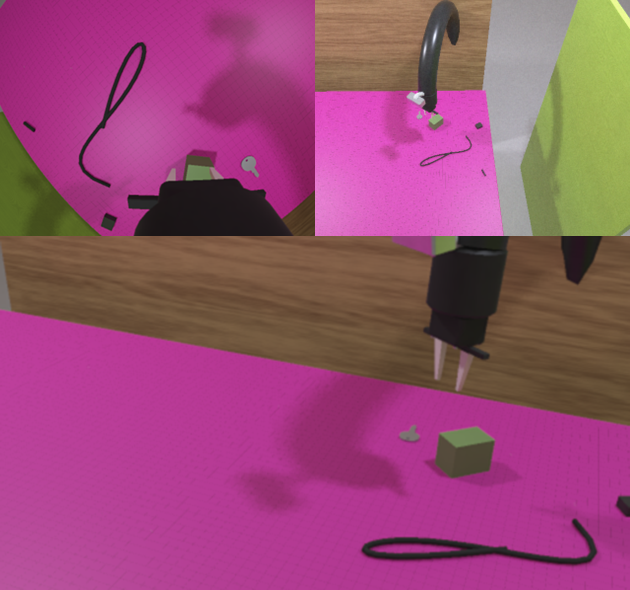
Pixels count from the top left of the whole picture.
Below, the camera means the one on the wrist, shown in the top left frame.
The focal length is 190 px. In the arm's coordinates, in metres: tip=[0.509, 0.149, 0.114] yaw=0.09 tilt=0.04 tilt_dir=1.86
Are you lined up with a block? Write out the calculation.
Block: pixel (197, 168)
Going straight down, the gripper lands at: (185, 136)
Error right in the image ≈ 0.013 m
Error up in the image ≈ -0.033 m
Image right, in the arm's axes = (cos(yaw), sin(yaw)) = (cos(0.09), sin(0.09)) = (0.996, 0.090)
Image up, in the arm's axes = (-sin(yaw), cos(yaw)) = (-0.090, 0.996)
Move = error right × image right + error up × image up = 0.013 × (0.996, 0.090) + (-0.033) × (-0.090, 0.996) = (0.016, -0.032) m
Target = tip + move = (0.509, 0.149) + (0.016, -0.032) = (0.525, 0.117) m
Distance to move = √(0.016² + (-0.032)²) = 0.036 m
Lined up (within 0.02 m)? 0.036 ≥ 0.02, so no
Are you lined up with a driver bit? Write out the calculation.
Driver bit: pixel (29, 126)
Going straight down, the gripper lands at: (185, 136)
Error right in the image ≈ -0.280 m
Error up in the image ≈ 0.021 m
Image right, in the arm's axes = (cos(yaw), sin(yaw)) = (cos(0.09), sin(0.09)) = (0.996, 0.090)
Image up, in the arm's axes = (-sin(yaw), cos(yaw)) = (-0.090, 0.996)
Move = error right × image right + error up × image up = -0.280 × (0.996, 0.090) + 0.021 × (-0.090, 0.996) = (-0.281, -0.004) m
Target = tip + move = (0.509, 0.149) + (-0.281, -0.004) = (0.228, 0.145) m
Distance to move = √((-0.281)² + (-0.004)²) = 0.281 m
Lined up (within 0.02 m)? 0.281 ≥ 0.02, so no
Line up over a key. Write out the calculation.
Key: pixel (249, 164)
Going straight down, the gripper lands at: (185, 136)
Error right in the image ≈ 0.104 m
Error up in the image ≈ -0.049 m
Image right, in the arm's axes = (cos(yaw), sin(yaw)) = (cos(0.09), sin(0.09)) = (0.996, 0.090)
Image up, in the arm's axes = (-sin(yaw), cos(yaw)) = (-0.090, 0.996)
Move = error right × image right + error up × image up = 0.104 × (0.996, 0.090) + (-0.049) × (-0.090, 0.996) = (0.108, -0.039) m
Target = tip + move = (0.509, 0.149) + (0.108, -0.039) = (0.617, 0.110) m
Distance to move = √(0.108² + (-0.039)²) = 0.115 m
Lined up already (within 0.02 m)? 0.115 ≥ 0.02, so no
